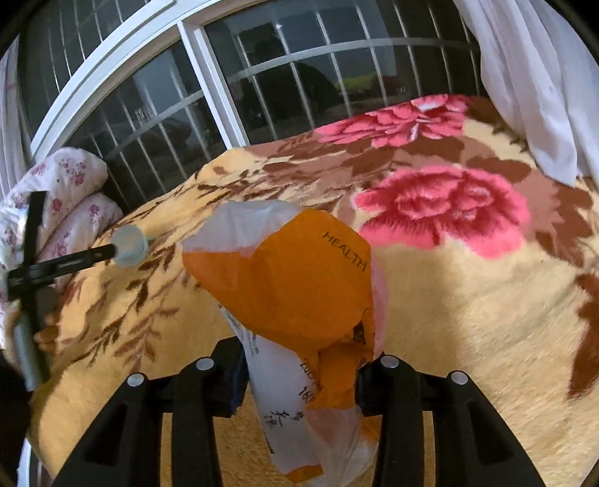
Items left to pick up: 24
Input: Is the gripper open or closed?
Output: Partly open, around the wrapper
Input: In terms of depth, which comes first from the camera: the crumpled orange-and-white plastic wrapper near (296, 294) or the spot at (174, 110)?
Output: crumpled orange-and-white plastic wrapper near (296, 294)
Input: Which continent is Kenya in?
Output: Africa
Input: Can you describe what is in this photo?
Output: A black gripper is in front of a crumpled orange and white plastic wrapper, above a bed covered with a yellowish blanket with pink flowers and brown leaves. Behind the bed is a dark window with bars and white curtains, and a floral pillow is on the left. A hand at the left edge is holding another dark device with a pale round tip.
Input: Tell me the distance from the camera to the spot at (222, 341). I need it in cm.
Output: 9.0
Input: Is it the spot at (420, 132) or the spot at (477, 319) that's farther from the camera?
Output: spot at (420, 132)
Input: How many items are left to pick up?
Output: There are 24 items left to pick up.
